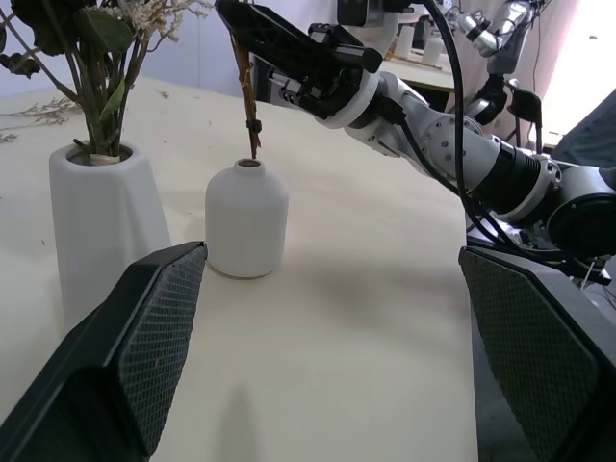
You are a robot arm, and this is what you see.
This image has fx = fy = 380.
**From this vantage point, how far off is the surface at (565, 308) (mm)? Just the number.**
64

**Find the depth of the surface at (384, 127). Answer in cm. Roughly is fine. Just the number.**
33

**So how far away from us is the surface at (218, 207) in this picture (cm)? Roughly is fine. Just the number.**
31

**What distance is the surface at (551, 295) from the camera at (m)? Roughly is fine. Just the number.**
0.07

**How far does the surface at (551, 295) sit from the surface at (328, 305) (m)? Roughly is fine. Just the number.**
0.26

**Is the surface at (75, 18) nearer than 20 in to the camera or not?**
yes

